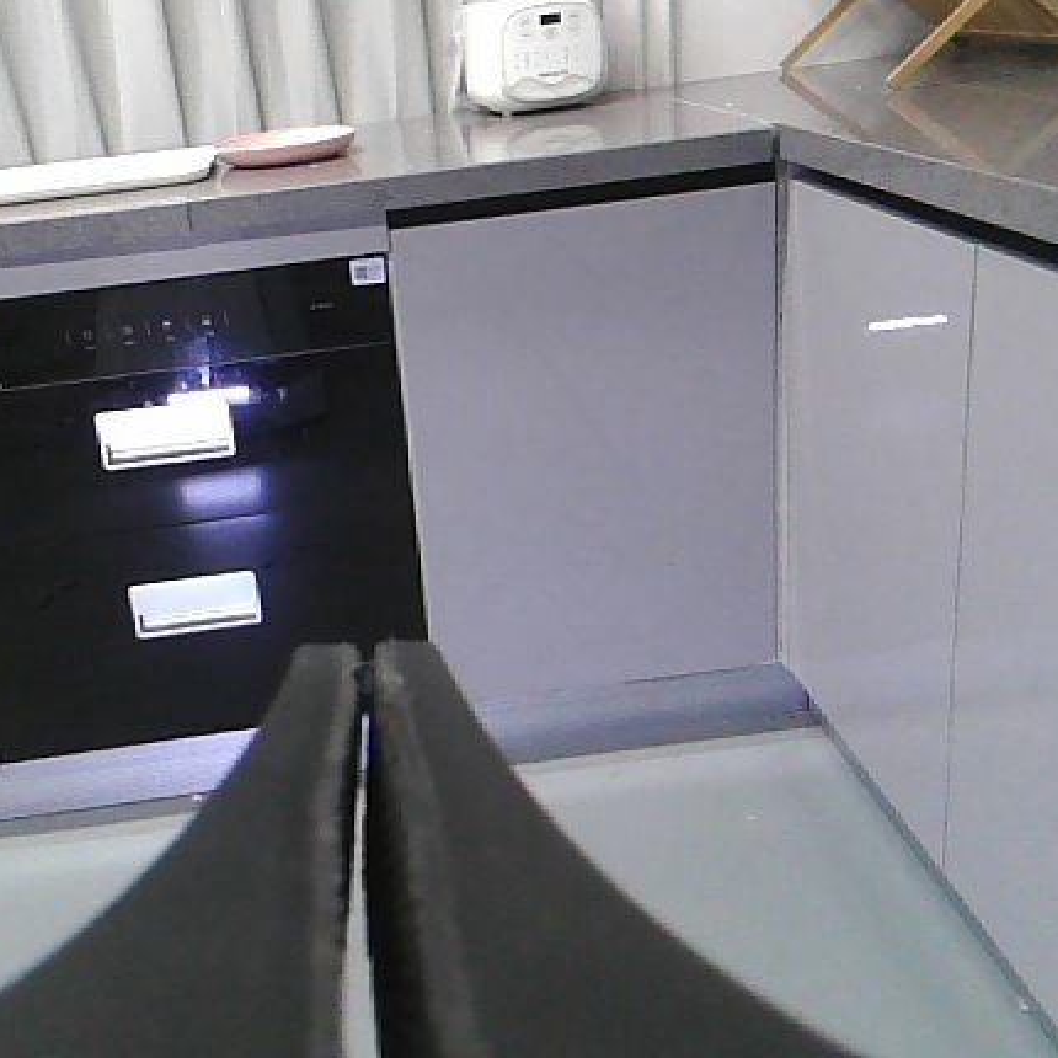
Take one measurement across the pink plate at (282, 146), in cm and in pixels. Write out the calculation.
True span ≈ 18.0 cm
Edge pixels: (217, 156), (353, 136)
Apparent span = √((353 − 217)² + (156 − 136)²) = 137 px
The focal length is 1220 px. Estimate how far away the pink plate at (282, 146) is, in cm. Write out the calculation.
Depth = focal length × true span / apparent span = 1220 × 18.0 / 137 = 160.3 cm
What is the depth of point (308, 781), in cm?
8.9
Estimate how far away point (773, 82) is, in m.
1.801
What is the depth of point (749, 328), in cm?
149.8
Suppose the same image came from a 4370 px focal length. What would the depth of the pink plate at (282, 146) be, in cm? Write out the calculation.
Depth = focal length × true span / apparent span = 4370 × 18.0 / 137 = 574.2 cm
